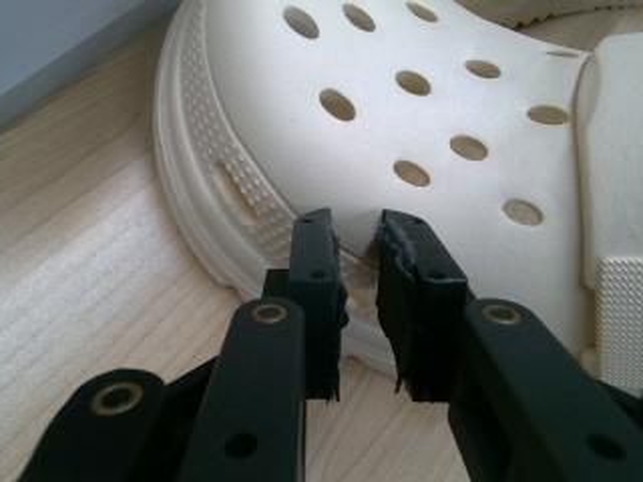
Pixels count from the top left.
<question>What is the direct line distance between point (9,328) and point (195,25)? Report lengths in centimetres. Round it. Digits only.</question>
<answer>9</answer>
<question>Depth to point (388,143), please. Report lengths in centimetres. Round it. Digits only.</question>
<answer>10</answer>
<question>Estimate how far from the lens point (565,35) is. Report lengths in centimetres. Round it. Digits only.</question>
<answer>27</answer>
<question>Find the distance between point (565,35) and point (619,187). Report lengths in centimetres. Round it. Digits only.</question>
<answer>23</answer>
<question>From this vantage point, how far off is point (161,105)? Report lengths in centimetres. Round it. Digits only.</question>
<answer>12</answer>
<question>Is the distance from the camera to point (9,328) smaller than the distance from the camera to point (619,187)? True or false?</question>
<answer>false</answer>
